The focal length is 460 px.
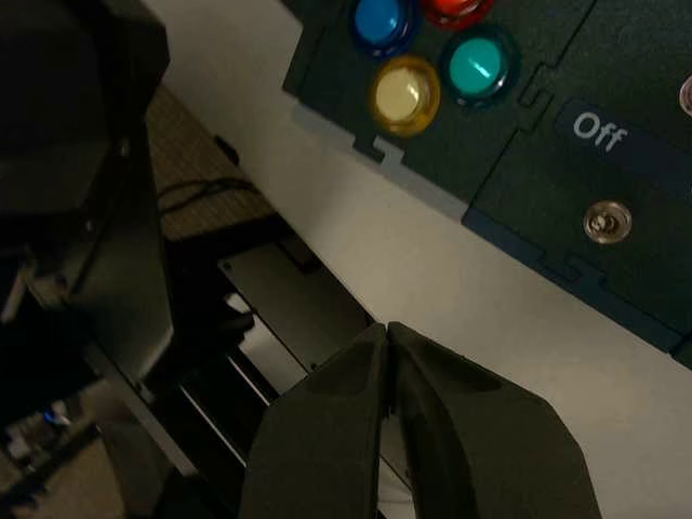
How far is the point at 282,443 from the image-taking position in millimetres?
73

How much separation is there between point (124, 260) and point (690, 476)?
0.353 meters

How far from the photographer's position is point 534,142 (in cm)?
18.4

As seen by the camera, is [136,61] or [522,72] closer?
[522,72]

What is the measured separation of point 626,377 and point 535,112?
17.4cm

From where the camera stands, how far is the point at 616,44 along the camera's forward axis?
0.164m

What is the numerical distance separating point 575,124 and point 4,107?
0.804 ft

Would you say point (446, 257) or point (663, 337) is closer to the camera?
point (663, 337)

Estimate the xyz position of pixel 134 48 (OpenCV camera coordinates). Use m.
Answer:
(-0.110, -0.111, 0.242)

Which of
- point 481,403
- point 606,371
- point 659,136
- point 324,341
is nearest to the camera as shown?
point 481,403

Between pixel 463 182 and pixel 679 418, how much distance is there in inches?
7.54

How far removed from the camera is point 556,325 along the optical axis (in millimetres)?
272

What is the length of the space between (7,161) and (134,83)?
72mm

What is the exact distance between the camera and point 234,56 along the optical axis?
1.109ft

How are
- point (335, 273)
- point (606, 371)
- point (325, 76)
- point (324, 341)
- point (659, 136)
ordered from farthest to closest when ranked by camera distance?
point (324, 341)
point (335, 273)
point (606, 371)
point (325, 76)
point (659, 136)

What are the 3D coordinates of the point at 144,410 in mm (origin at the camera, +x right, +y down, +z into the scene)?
(-135, 101, 312)

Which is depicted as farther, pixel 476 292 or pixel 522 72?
pixel 476 292

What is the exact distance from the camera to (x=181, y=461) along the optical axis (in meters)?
0.310

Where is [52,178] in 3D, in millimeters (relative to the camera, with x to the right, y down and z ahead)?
(-153, -42, 243)

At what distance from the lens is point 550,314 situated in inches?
10.71

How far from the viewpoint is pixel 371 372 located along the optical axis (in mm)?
100

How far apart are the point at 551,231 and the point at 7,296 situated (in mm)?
358

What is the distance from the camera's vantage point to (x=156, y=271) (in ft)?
0.861
